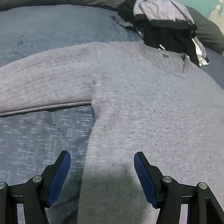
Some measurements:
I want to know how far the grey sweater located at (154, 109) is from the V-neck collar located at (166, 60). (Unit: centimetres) roughly 22.8 cm
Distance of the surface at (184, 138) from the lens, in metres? The depth is 0.238 m.
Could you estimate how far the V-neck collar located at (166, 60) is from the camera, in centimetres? Looks like 37.2 cm.
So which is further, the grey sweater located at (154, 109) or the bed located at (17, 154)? It would be the grey sweater.
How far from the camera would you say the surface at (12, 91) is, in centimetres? 16.9 cm or so.
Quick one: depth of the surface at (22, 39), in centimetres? Roughly 28.5 cm from the viewpoint.
